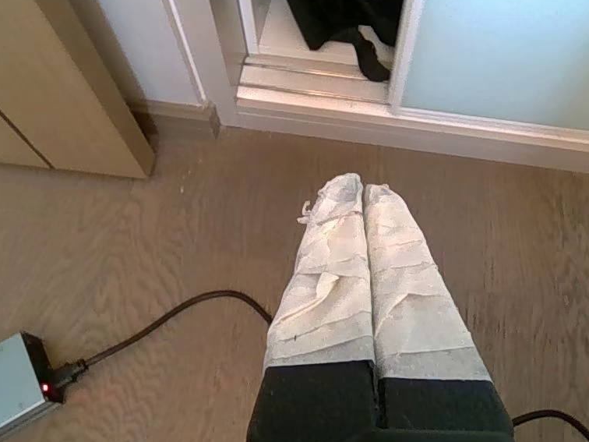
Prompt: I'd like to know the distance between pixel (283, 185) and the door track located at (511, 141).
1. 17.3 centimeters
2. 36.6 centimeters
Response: 2.

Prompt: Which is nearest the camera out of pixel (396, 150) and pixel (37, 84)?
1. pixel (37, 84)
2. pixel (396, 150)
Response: 1.

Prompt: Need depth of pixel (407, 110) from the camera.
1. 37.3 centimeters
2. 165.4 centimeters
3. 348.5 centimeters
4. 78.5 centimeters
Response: 4.

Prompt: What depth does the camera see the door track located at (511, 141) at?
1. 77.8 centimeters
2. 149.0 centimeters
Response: 1.

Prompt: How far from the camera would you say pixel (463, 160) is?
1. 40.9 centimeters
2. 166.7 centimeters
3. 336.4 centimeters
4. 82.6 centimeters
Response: 4.

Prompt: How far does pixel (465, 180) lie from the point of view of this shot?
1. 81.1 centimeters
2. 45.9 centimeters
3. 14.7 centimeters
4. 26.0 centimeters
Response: 1.

